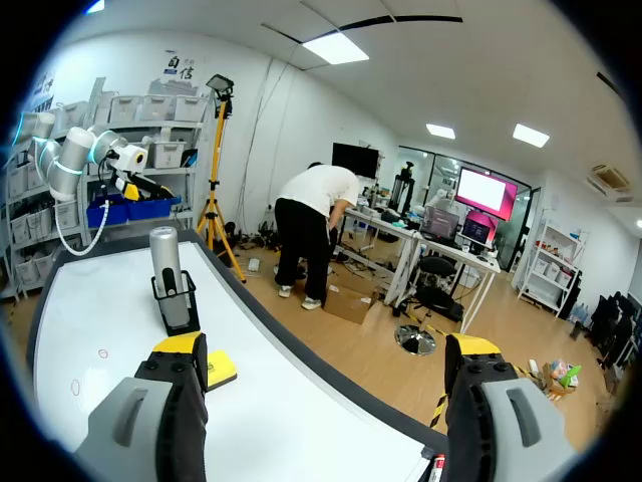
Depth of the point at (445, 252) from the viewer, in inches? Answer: Approximately 57.7 inches.
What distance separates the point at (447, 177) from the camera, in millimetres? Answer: Roughly 4758 millimetres.
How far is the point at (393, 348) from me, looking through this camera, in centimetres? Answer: Maybe 139.5 centimetres.
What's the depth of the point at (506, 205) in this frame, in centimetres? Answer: Roughly 137.2 centimetres.
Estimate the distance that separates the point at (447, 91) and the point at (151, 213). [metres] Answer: approx 3.843 metres
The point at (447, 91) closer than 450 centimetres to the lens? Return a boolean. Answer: True
